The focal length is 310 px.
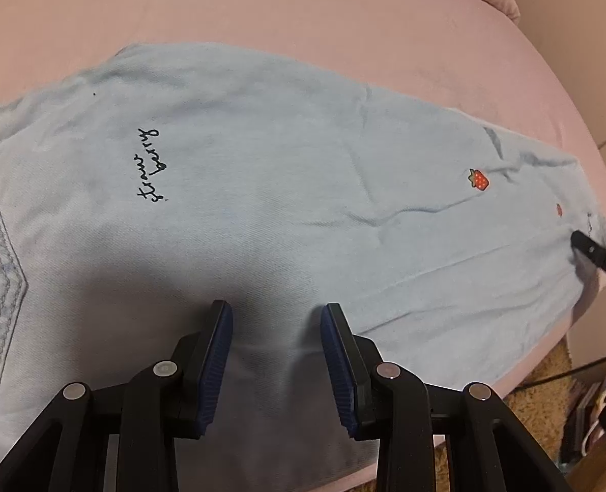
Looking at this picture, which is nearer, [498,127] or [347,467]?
[347,467]

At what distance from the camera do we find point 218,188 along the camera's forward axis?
125 millimetres

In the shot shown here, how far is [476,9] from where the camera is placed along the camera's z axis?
1.325 ft

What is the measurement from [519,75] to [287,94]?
0.42 metres

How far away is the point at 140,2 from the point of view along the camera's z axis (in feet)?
0.49

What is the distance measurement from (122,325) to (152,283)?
2.0cm

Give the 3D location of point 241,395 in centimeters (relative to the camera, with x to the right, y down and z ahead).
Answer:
(-2.2, 5.7, 10.8)

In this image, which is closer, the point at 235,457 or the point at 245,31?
the point at 235,457

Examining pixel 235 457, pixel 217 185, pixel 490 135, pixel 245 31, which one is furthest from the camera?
pixel 490 135

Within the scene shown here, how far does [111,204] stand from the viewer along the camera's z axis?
108 millimetres

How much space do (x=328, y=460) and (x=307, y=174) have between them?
0.12 metres

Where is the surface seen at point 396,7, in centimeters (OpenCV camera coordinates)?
(10.7, -25.4, 25.8)

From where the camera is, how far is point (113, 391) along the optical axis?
69 millimetres

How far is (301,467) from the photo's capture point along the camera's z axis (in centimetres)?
10.5

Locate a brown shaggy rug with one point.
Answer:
(534, 401)

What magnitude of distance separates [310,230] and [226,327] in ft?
0.18

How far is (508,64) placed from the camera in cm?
32.9

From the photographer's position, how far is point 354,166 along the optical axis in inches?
5.86
